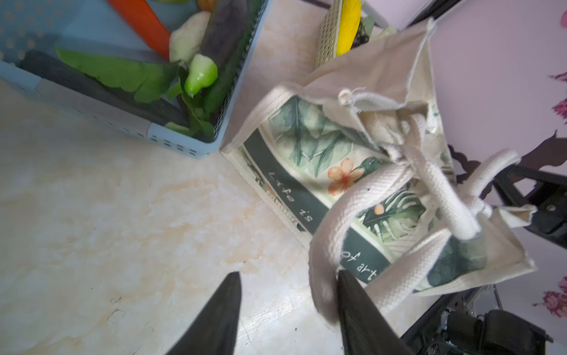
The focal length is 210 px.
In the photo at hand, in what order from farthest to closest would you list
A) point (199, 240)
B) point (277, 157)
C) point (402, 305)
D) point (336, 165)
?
point (402, 305)
point (199, 240)
point (277, 157)
point (336, 165)

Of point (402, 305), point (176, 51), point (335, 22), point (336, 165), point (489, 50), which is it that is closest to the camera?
point (336, 165)

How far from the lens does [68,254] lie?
21.6 centimetres

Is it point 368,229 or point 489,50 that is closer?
point 368,229

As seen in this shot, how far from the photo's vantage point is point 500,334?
0.380 metres

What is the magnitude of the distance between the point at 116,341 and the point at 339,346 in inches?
12.12

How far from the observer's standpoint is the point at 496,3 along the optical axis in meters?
0.528

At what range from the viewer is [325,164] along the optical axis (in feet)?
0.612

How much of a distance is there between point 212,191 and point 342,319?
0.830 feet

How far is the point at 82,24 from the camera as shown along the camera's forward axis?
0.238 meters

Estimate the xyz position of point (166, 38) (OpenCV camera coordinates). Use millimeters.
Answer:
(-155, -172, 267)

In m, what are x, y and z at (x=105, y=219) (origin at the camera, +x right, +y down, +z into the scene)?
(-0.196, 0.042, 0.233)

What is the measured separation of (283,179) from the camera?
217 mm

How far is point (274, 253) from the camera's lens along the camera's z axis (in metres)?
0.320

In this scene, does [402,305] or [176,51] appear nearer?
[176,51]

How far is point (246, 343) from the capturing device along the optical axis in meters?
0.282

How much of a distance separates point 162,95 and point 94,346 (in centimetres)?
24.5

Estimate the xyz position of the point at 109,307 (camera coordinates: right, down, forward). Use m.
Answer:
(-0.180, 0.125, 0.225)

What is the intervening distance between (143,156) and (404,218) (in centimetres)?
30.2

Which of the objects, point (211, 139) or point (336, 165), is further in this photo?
point (211, 139)

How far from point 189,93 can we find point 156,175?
10.9cm

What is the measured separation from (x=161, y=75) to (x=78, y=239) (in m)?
0.181

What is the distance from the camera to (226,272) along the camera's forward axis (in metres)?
0.283
